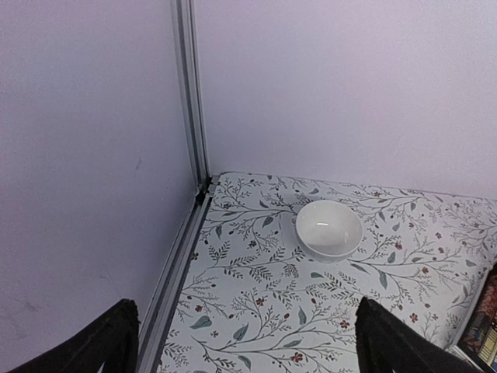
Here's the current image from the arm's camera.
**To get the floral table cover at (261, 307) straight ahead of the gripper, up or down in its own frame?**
down

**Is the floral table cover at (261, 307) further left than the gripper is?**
No.

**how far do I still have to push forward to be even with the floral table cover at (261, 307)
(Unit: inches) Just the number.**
7.8

